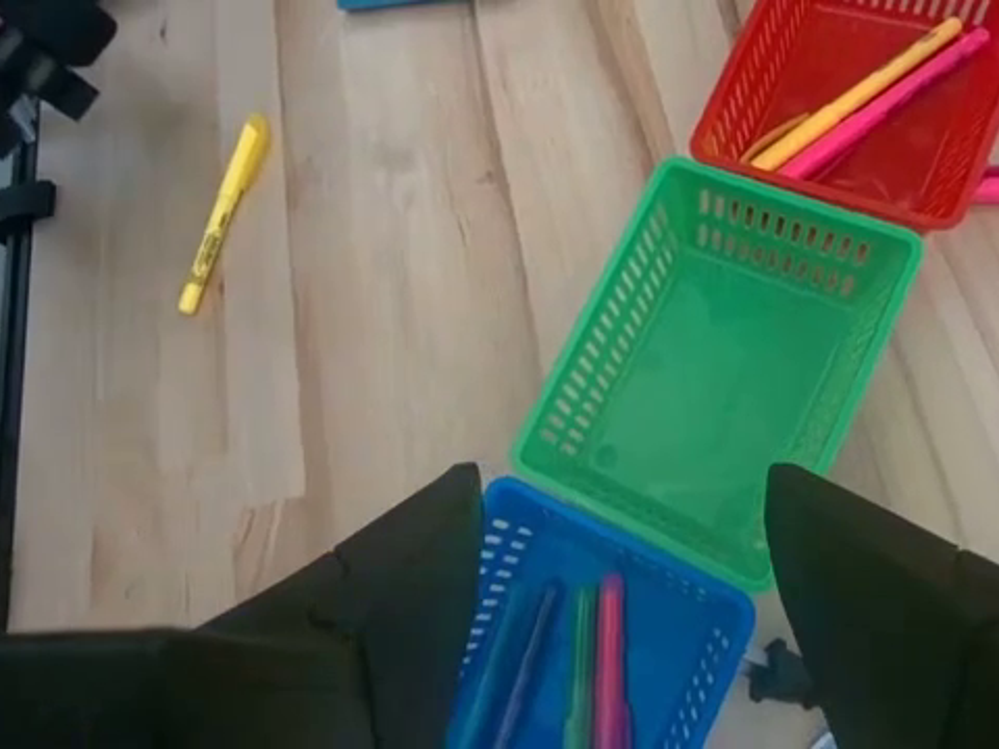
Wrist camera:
The alignment correction needed for the blue bin seen at (550, 544) in the gripper's own frame is 1.7 cm left and 12.8 cm down.
Straight-line range from the fingertips to the pink marker seen at (846, 136): 28.6 cm.
Right now, the yellow marker seen at (252, 144) is 41.1 cm from the gripper tips.
Along where the gripper points, the separation between its tips and the blue bin seen at (550, 544) is 17.3 cm.
